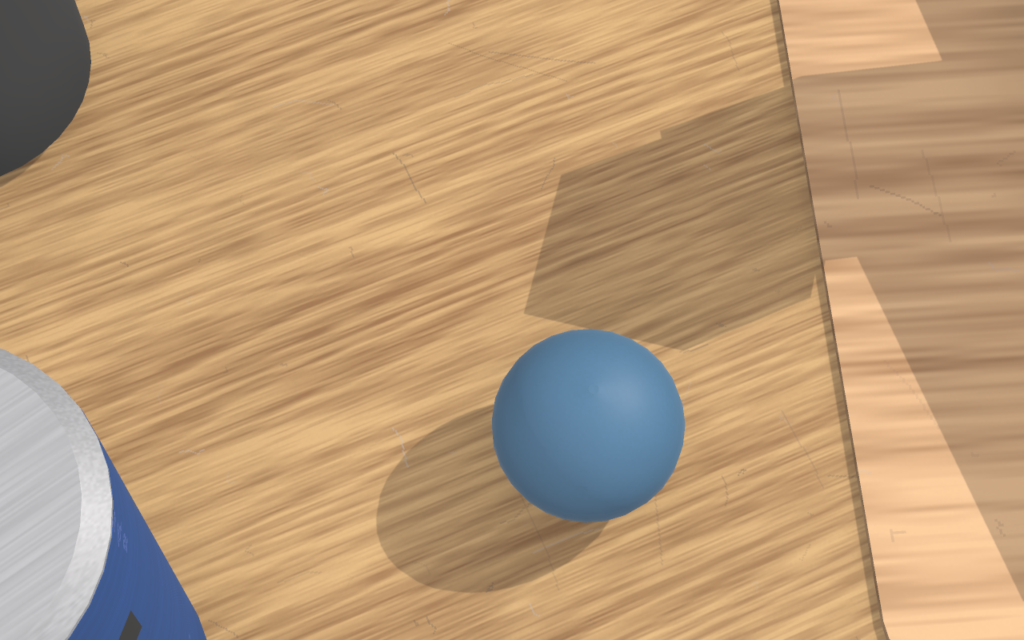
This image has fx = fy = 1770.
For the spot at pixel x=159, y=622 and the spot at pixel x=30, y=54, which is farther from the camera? spot at pixel x=30, y=54
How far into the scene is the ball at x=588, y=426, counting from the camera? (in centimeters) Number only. 37.1
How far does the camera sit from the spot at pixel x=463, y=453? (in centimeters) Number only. 41.2
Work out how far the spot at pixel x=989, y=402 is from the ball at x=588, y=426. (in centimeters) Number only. 10.7
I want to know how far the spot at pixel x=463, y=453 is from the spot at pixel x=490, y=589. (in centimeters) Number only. 3.3
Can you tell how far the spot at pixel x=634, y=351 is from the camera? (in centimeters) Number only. 38.3
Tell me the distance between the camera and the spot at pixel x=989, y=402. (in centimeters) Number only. 41.7
